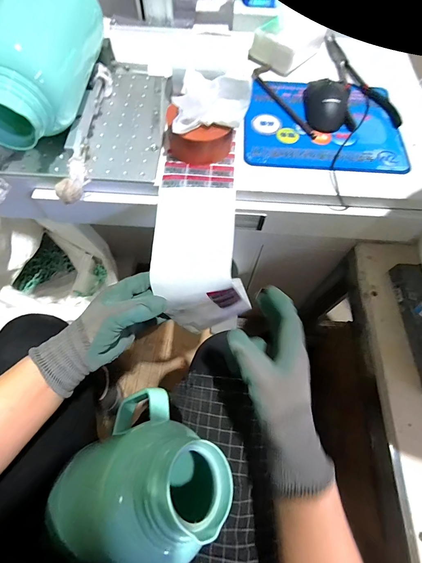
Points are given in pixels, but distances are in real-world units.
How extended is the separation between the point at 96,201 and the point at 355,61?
1.759 ft

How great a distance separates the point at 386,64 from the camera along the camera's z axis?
1.773ft

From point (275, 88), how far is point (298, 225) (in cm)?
25.1

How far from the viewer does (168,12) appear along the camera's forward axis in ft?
1.830

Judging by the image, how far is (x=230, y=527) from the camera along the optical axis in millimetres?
324

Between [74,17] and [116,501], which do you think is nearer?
[116,501]

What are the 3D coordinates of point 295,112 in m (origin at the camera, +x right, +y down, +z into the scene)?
(0.142, -0.282, 0.479)

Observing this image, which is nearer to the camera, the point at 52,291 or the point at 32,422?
the point at 32,422

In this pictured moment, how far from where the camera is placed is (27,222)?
87.7 centimetres

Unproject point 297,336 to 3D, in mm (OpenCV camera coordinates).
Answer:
(91, 58, 299)

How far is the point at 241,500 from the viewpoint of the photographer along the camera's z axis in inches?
12.98

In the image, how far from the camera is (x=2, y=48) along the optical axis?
325 millimetres

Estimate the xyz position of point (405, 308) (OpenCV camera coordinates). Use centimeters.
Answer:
(30.7, 4.2, 45.1)

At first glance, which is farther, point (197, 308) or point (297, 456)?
point (197, 308)

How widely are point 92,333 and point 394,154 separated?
50.4 centimetres

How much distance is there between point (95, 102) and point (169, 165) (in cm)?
14.8

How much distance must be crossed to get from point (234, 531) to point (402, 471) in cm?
23.4

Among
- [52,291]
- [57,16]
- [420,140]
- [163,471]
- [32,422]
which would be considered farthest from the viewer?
[52,291]

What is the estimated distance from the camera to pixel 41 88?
0.354m

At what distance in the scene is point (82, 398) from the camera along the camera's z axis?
1.402ft

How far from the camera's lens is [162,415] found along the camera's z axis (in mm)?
323

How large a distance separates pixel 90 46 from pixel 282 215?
0.376 meters

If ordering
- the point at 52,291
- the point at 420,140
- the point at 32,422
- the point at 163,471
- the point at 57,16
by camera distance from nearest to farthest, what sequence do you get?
the point at 163,471 → the point at 32,422 → the point at 57,16 → the point at 420,140 → the point at 52,291
